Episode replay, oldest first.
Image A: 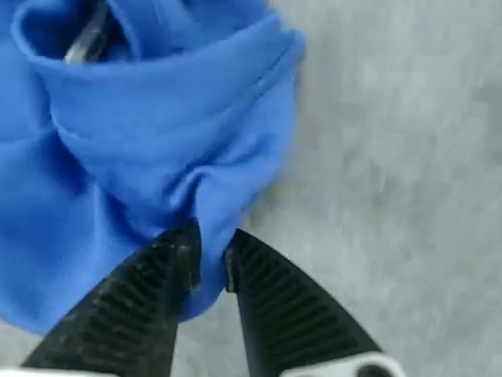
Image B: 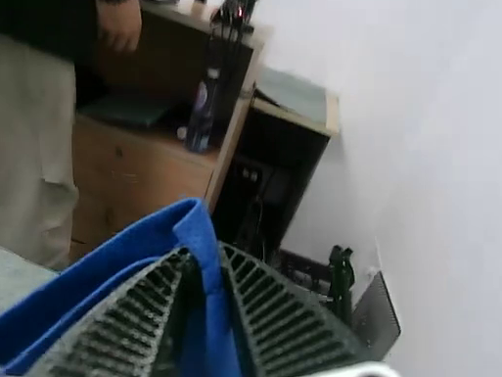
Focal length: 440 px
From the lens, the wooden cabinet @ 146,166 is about 91.8 cm away.
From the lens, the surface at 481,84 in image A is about 20.3 cm away.
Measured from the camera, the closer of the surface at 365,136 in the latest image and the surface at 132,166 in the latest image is the surface at 132,166 in the latest image.
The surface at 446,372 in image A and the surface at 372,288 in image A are 7.5 cm apart.
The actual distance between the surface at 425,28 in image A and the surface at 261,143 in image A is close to 9.3 cm.
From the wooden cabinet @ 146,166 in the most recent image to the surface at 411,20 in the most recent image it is 77.3 cm.
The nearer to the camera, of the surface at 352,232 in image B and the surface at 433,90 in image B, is the surface at 433,90 in image B.
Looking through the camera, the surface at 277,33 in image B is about 121.8 cm away.
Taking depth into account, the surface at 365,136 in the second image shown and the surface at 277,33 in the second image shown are 38.0 cm apart.
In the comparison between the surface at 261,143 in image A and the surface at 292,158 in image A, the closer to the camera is the surface at 261,143 in image A.
